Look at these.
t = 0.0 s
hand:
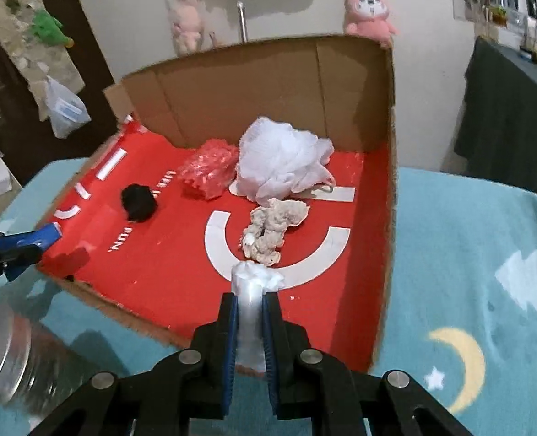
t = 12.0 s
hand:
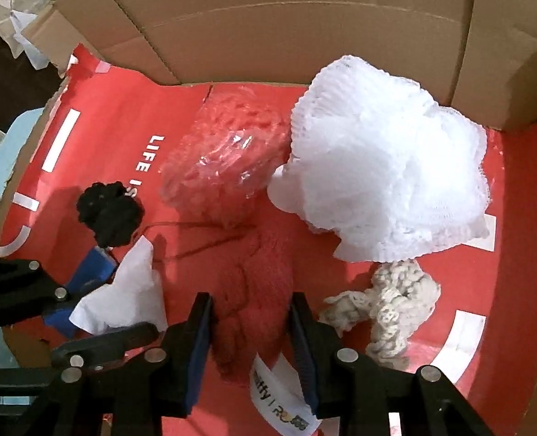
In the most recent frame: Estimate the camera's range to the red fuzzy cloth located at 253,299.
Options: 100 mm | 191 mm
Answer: 100 mm
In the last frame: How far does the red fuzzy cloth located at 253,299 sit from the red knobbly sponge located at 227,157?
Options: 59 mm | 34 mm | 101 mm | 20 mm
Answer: 59 mm
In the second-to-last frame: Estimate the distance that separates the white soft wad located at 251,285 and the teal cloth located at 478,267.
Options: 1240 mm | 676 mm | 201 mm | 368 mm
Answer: 201 mm
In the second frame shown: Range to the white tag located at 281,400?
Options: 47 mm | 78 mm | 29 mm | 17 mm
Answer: 78 mm
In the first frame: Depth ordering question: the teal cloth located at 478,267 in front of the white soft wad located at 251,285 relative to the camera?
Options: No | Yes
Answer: No
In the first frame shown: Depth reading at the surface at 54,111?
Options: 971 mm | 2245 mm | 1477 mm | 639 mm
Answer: 971 mm
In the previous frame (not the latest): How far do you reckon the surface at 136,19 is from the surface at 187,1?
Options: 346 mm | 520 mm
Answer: 346 mm
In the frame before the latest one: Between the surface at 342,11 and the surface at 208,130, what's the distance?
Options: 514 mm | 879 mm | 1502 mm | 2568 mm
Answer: 879 mm
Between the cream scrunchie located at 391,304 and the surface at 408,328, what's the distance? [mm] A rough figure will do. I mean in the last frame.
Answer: 12 mm
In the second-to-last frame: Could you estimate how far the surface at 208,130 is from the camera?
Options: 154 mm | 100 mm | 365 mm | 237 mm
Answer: 365 mm
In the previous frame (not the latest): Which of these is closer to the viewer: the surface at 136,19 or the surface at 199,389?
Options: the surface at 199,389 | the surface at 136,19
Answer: the surface at 199,389
